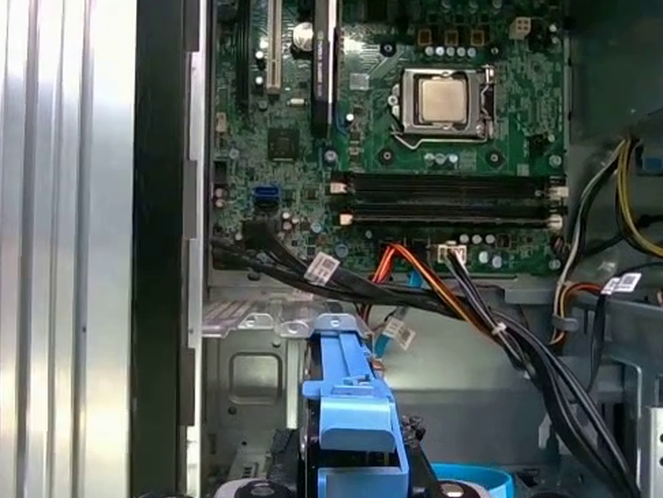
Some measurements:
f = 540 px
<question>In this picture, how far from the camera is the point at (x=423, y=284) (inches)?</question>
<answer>It's about 13.2 in away.</answer>
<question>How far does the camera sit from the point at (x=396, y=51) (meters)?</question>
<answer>0.372 m, roughly.</answer>
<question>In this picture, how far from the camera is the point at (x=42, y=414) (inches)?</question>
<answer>Estimated at 15.0 in.</answer>
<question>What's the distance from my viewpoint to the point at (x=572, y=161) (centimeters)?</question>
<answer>The camera is 39.1 cm from the point at (x=572, y=161).</answer>
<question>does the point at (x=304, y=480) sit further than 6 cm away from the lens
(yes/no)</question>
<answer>yes</answer>
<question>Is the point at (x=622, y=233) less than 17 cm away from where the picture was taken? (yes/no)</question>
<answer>no</answer>
